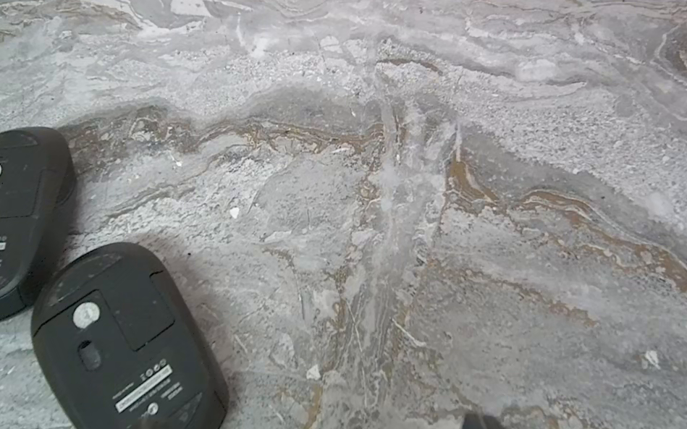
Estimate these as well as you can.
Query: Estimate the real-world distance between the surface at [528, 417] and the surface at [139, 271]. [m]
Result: 0.177
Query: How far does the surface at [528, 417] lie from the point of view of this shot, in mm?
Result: 214
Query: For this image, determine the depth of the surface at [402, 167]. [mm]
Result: 267
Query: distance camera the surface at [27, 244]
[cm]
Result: 22.7
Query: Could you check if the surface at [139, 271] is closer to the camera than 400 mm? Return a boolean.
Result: True
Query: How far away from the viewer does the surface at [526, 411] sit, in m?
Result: 0.215
